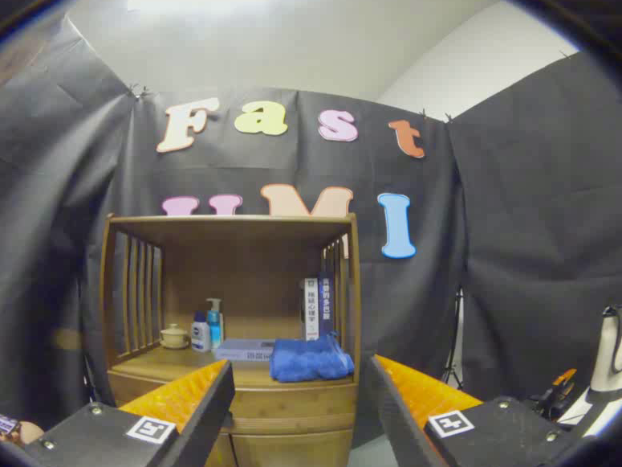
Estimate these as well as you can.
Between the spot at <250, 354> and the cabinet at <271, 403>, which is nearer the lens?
cabinet at <271, 403>

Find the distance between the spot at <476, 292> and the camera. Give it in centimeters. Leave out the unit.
103.8

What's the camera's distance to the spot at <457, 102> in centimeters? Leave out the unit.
127.0

